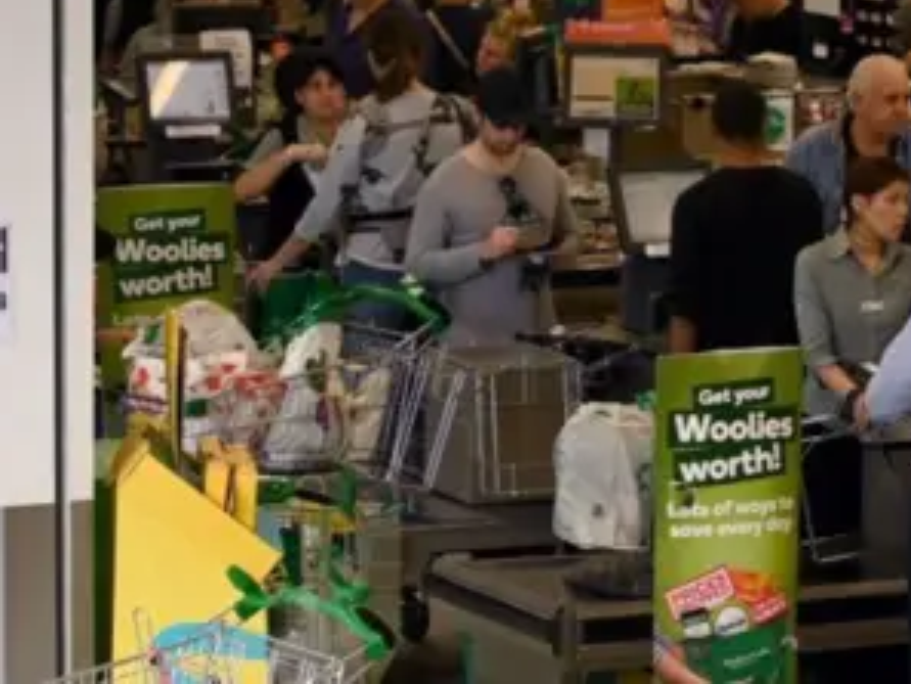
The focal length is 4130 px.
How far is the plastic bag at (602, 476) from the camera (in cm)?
960.9
